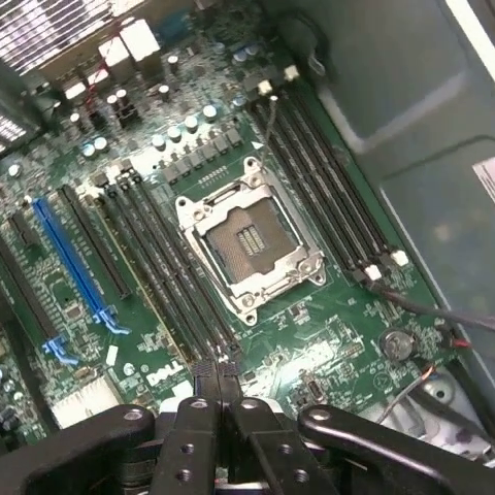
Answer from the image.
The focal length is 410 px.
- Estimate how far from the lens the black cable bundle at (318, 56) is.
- Around 26.5 cm.
